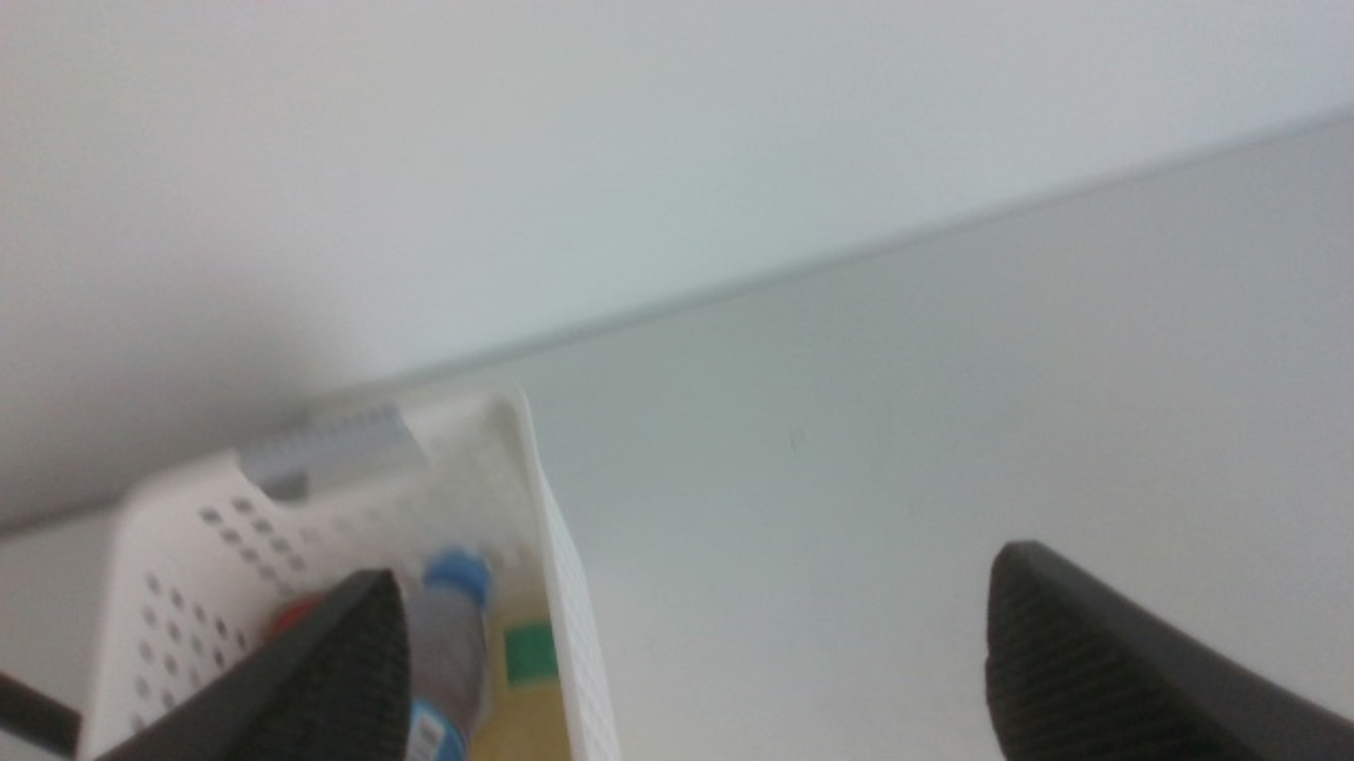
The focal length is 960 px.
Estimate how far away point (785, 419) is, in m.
0.530
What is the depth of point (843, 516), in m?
0.488
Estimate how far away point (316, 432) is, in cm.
41.1
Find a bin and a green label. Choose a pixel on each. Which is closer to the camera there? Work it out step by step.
Bin: pixel (555, 554), depth ≈ 34.2 cm
Green label: pixel (529, 656), depth ≈ 46.0 cm
Compare the depths: 34.2 < 46.0
Closer to the camera: bin
